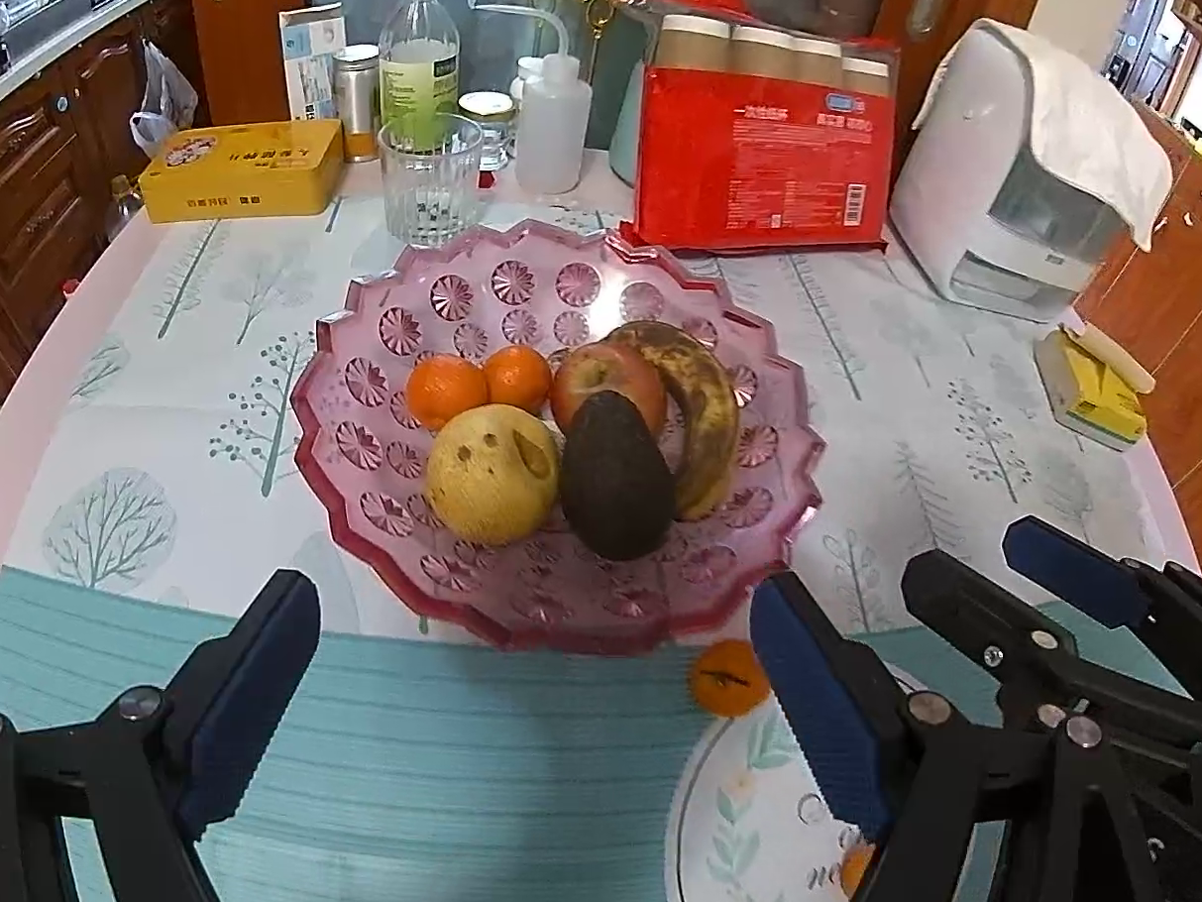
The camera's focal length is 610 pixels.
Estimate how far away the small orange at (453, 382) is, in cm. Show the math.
Actual span ≈ 4.4 cm
Opposite edges: (408, 407), (479, 369)
Apparent span = √((479 - 408)² + (407 - 369)²) = 81 px
Depth = focal length × actual span / apparent span = 610 × 4.4 / 81 = 33.1 cm
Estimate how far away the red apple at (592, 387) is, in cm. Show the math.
Actual span ≈ 6.3 cm
Opposite edges: (552, 385), (665, 391)
Apparent span = √((665 - 552)² + (391 - 385)²) = 113 px
Depth = focal length × actual span / apparent span = 610 × 6.3 / 113 = 34.0 cm
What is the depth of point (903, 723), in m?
0.067
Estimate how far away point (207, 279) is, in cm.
43.3
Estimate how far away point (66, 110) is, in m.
1.013
